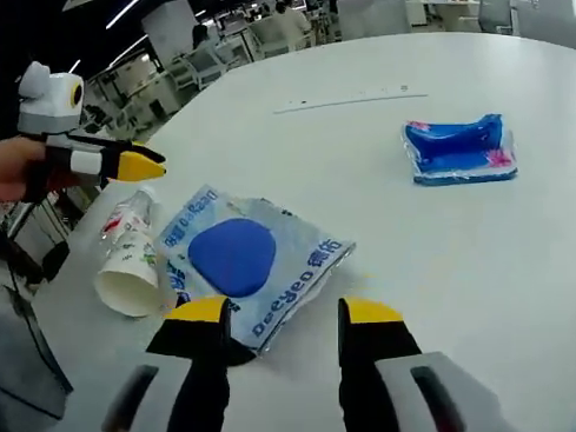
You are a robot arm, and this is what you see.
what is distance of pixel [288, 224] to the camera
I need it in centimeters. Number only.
22.0
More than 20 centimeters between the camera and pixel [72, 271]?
yes
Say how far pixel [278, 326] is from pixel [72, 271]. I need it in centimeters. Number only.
43.7
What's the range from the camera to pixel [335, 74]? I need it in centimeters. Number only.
51.1
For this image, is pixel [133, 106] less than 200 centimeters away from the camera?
no
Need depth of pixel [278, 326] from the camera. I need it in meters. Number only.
0.142
